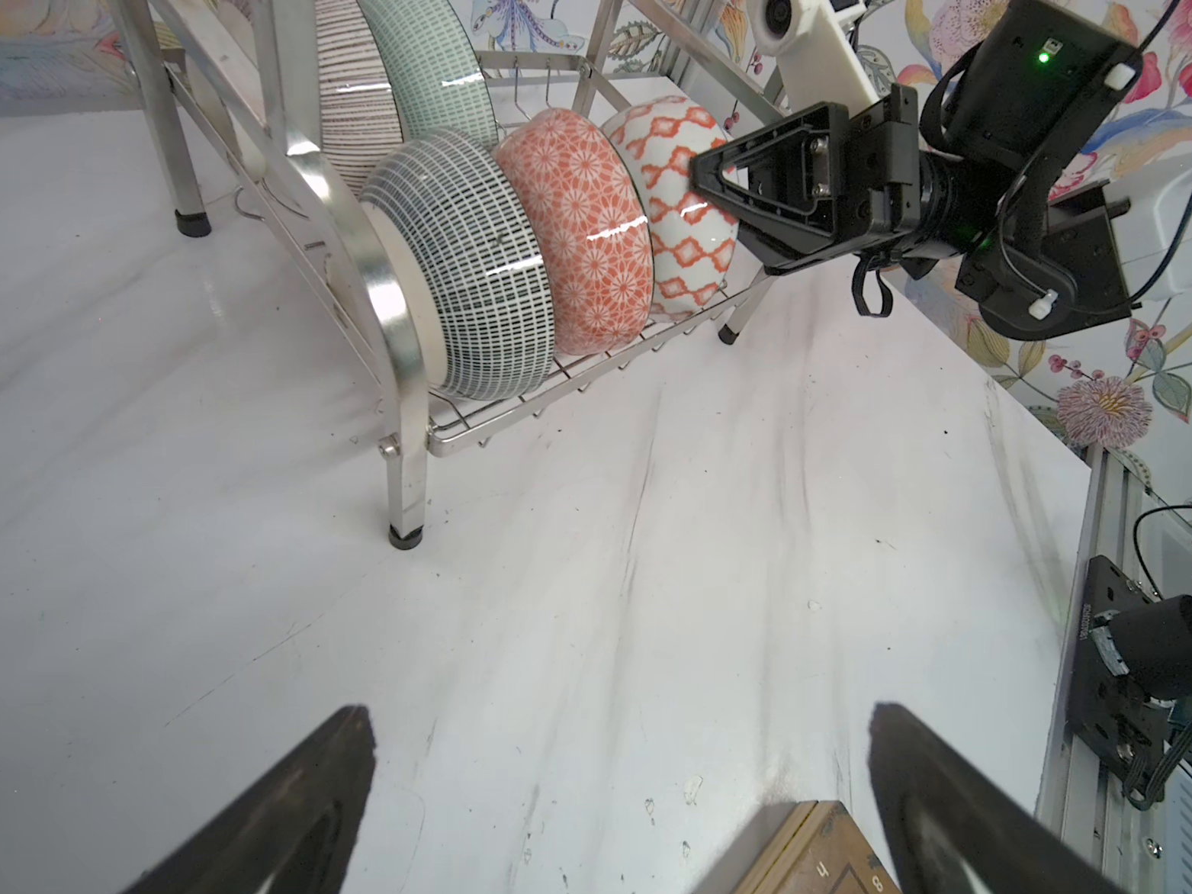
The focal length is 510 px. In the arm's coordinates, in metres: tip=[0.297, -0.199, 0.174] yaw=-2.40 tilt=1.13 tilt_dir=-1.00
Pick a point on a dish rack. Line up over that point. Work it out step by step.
Dish rack: pixel (271, 93)
Where the gripper would land: (488, 802)
Offset right in the picture ≈ -0.109 m
Offset up in the picture ≈ 0.151 m
Picture right, in the arm's axes = (cos(yaw), sin(yaw)) = (cos(-2.40), sin(-2.40)) = (-0.737, -0.675)
Picture up, in the arm's axes = (-sin(yaw), cos(yaw)) = (0.675, -0.737)
Move = offset right × picture right + offset up × picture up = -0.109 × (-0.737, -0.675) + 0.151 × (0.675, -0.737) = (0.182, -0.038) m
Target = tip + move = (0.297, -0.199) + (0.182, -0.038) = (0.479, -0.237) m
Distance to move = √(0.182² + (-0.038)²) = 0.186 m
Lined up to begin with (within 0.02 m)? 0.186 ≥ 0.02, so no
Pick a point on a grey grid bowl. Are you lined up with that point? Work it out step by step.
Grey grid bowl: pixel (439, 185)
Where the gripper would land: (488, 802)
Offset right in the picture ≈ -0.063 m
Offset up in the picture ≈ 0.169 m
Picture right, in the arm's axes = (cos(yaw), sin(yaw)) = (cos(-2.40), sin(-2.40)) = (-0.737, -0.675)
Picture up, in the arm's axes = (-sin(yaw), cos(yaw)) = (0.675, -0.737)
Move = offset right × picture right + offset up × picture up = -0.063 × (-0.737, -0.675) + 0.169 × (0.675, -0.737) = (0.161, -0.082) m
Target = tip + move = (0.297, -0.199) + (0.161, -0.082) = (0.458, -0.281) m
Distance to move = √(0.161² + (-0.082)²) = 0.181 m
Lined up (within 0.02 m)? 0.181 ≥ 0.02, so no
